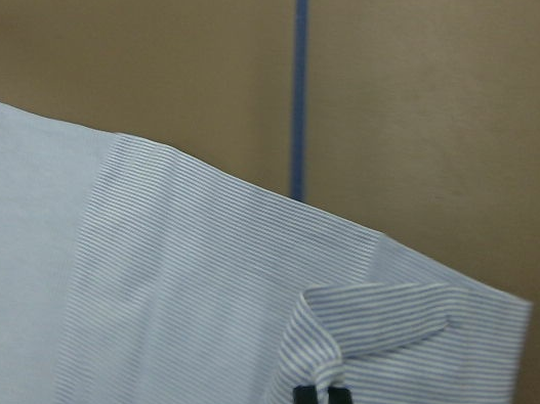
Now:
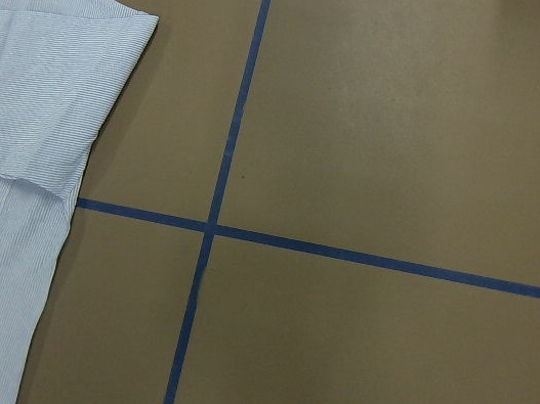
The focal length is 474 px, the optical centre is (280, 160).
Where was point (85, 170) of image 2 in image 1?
out of view
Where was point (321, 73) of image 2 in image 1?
[418, 174]
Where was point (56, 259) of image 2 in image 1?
out of view
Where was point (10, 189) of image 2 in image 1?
out of view
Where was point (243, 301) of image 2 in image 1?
out of view
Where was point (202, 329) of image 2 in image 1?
out of view
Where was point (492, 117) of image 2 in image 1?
out of view
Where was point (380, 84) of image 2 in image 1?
[527, 174]
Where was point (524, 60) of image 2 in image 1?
out of view
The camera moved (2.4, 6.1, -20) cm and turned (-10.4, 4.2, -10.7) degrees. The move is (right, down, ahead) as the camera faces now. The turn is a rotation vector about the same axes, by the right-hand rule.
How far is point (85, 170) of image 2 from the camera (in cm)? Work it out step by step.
Match in image 1: out of view, so can't triangulate
Depth by eye ≈ 49.8 cm
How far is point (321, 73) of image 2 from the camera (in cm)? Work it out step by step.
Match in image 1: (418, 174)
Lens distortion: small
Without the rotation = (418, 174) rotated by (10.4, -4.2, 10.7) degrees = (385, 110)
Disparity in x = 385 − 321 = 64 px
Pixels from centre = 385 − 280 = 105 px
Depth = (focal length × move right − pixels from centre × move ahead) ÷ disparity = (474 × 2.4 − 105 × (-20)) ÷ 64 = (1137.6 − (-2100)) ÷ 64 = 3237.6 ÷ 64 = 50.6 cm
